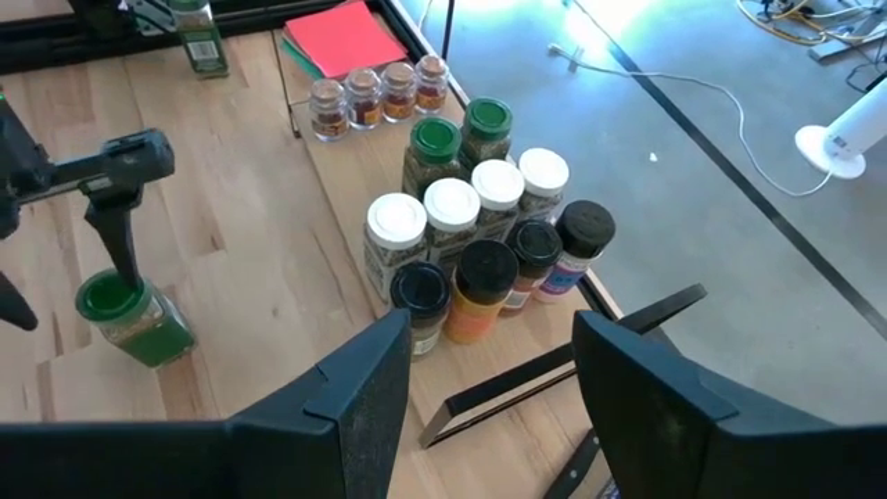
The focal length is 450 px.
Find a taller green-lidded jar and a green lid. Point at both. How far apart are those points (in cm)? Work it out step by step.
Taller green-lidded jar: pixel (136, 319), depth ≈ 33.3 cm
Green lid: pixel (435, 139), depth ≈ 38.6 cm
Offset in the image plane ≈ 26.7 cm
Depth offset = 38.6 - 33.3 = 5.3 cm
Straight-line distance = √(offset in the image plane² + depth offset²) = √(26.7² + 5.3²) = 27.2 cm
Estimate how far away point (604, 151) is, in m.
1.779
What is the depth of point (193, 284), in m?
0.447
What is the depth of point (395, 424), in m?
0.089
